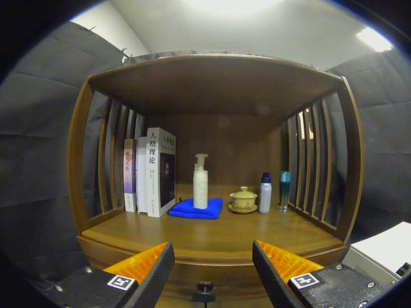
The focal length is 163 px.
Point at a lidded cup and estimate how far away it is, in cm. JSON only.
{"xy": [243, 199], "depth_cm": 44.9}
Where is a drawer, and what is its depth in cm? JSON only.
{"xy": [211, 278], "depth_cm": 21.6}
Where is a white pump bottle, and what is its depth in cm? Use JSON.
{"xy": [200, 180], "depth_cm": 46.5}
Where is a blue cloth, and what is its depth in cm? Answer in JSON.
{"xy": [196, 213], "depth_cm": 42.4}
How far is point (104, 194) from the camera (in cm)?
33.6
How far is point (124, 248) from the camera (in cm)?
23.1
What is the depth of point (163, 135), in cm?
42.1
